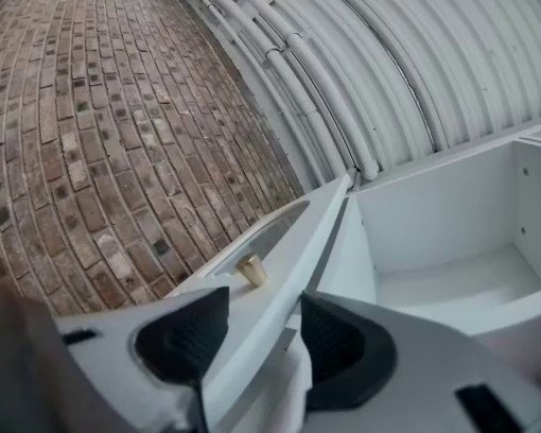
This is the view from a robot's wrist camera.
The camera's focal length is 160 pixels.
Query: Which is closer: the point at <342, 141>, the point at <225, 218>?
Result: The point at <225, 218>.
Query: Based on this photo, what's the distance between the knob at <250, 272> and the point at <245, 161>?
Result: 68.4 centimetres.
